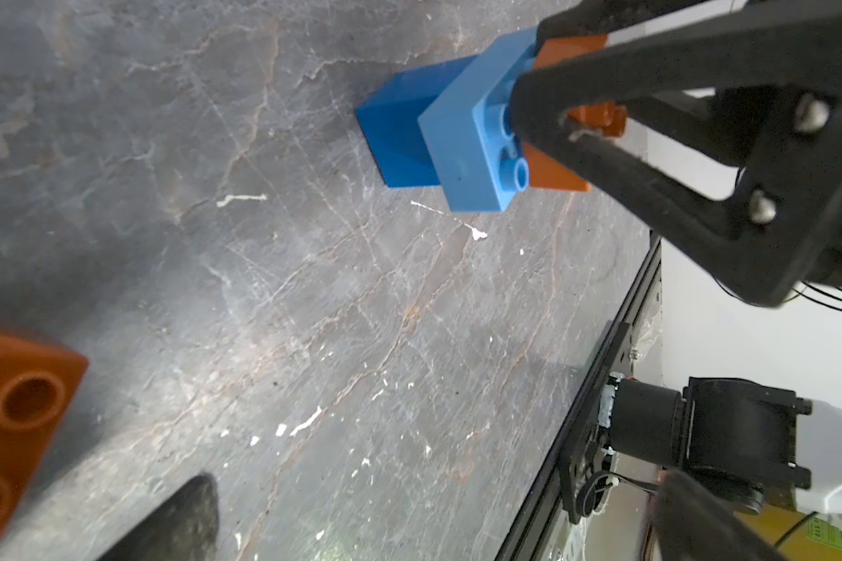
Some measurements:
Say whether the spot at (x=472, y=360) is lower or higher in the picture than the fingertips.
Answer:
higher
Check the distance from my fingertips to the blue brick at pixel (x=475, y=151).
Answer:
about 0.081 m
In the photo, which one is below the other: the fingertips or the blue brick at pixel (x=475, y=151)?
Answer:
the fingertips
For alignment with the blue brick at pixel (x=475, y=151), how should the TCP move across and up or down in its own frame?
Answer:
0.012 m to the right, 0.051 m up
